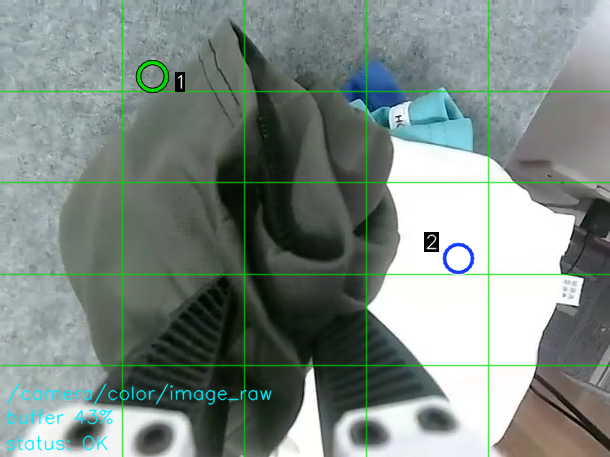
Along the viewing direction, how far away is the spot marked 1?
23.7 cm
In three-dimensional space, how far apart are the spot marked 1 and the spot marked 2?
19.1 cm
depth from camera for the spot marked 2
22.5 cm
